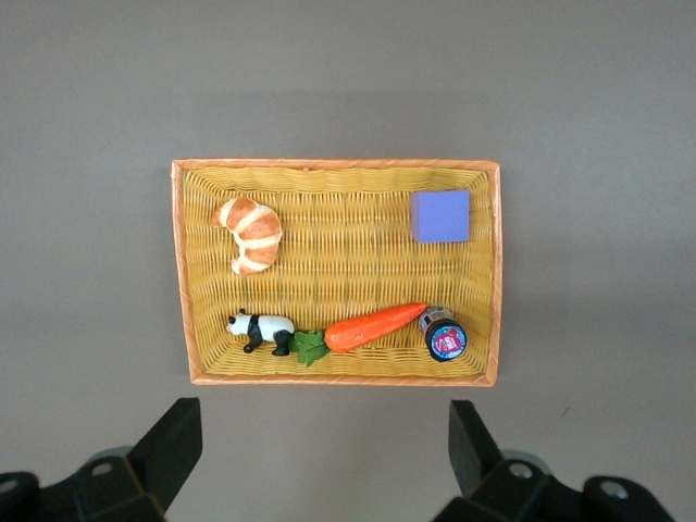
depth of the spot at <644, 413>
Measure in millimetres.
about 616 millimetres
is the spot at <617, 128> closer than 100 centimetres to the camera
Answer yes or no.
yes
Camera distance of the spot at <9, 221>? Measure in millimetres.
about 577 millimetres
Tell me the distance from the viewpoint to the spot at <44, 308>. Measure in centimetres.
about 59.5 centimetres
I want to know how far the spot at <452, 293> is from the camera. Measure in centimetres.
about 58.0 centimetres
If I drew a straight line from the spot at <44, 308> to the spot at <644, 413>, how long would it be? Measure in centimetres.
about 88.5 centimetres
